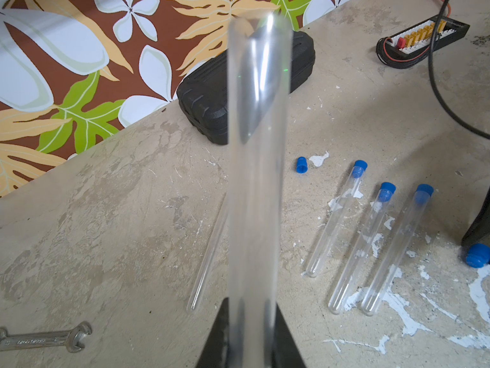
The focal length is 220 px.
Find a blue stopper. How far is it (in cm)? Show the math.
Pixel: (480, 252)
Endpoints: (471, 266), (485, 245)
Size in pixels = sqrt((485 - 471)^2 + (266 - 245)^2) = 25 px
Actual size ≈ 2.4 cm
Depth = focal length * actual size / size in pixels = 220 * 2.4 / 25 = 21.1 cm
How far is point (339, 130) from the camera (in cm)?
34.3
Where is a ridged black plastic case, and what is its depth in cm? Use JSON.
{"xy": [201, 90], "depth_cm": 35.6}
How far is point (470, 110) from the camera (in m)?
0.315
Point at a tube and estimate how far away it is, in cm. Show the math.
Pixel: (412, 213)
Endpoints: (366, 314), (426, 184)
Size in pixels = sqrt((426 - 366)^2 + (314 - 184)^2) = 143 px
Actual size ≈ 15.9 cm
Depth = focal length * actual size / size in pixels = 220 * 15.9 / 143 = 24.5 cm
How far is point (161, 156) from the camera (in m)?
0.395
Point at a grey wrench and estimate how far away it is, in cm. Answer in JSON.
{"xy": [5, 341], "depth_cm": 26.9}
